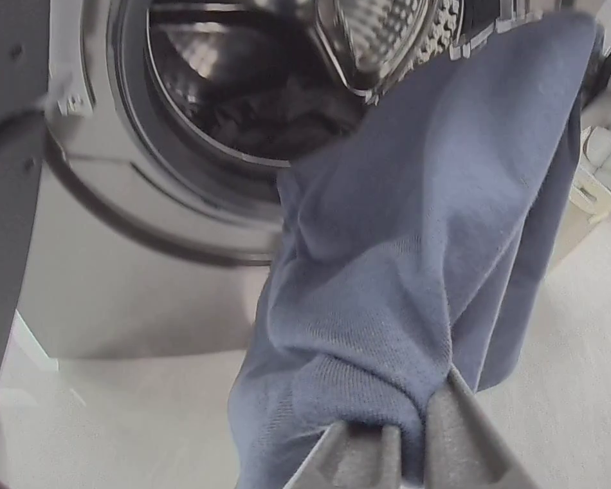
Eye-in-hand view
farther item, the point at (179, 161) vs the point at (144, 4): the point at (179, 161)
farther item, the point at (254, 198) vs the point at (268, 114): the point at (268, 114)
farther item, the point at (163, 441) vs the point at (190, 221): the point at (163, 441)
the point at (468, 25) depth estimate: 24 cm
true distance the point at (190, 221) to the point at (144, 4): 19 cm
